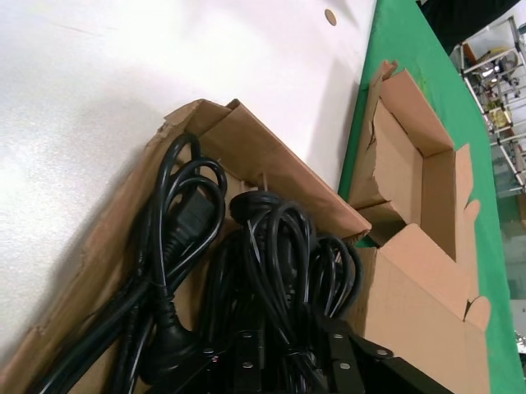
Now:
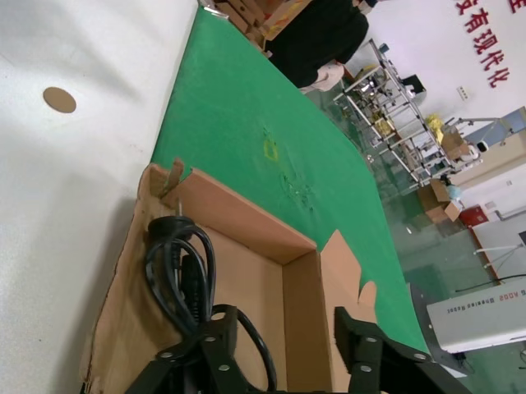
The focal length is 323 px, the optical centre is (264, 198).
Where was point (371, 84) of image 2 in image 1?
[495, 69]
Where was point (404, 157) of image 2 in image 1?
[513, 156]
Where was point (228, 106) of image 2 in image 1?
[400, 46]
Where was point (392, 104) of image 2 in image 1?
[515, 95]
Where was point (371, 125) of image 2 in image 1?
[484, 113]
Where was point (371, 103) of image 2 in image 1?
[490, 90]
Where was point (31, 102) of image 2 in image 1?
[320, 14]
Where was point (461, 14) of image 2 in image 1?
out of view
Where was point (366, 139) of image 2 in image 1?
hidden
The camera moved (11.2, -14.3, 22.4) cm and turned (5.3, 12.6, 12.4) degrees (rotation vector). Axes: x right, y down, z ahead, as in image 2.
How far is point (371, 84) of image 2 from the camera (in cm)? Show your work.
In image 1: (495, 69)
Lens distortion: small
Corrected for the turn = (495, 69) rotated by (-5.3, -12.6, -12.4) degrees = (372, 81)
Disparity in y = 81 - 84 = -3 px, too small to triangulate
Depth: about 490.4 cm
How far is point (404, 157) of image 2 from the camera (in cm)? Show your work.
In image 1: (513, 156)
Lens distortion: small
Corrected for the turn = (513, 156) rotated by (-5.3, -12.6, -12.4) degrees = (404, 151)
Disparity in y = 151 - 157 = -6 px, too small to triangulate
Depth: about 519.0 cm
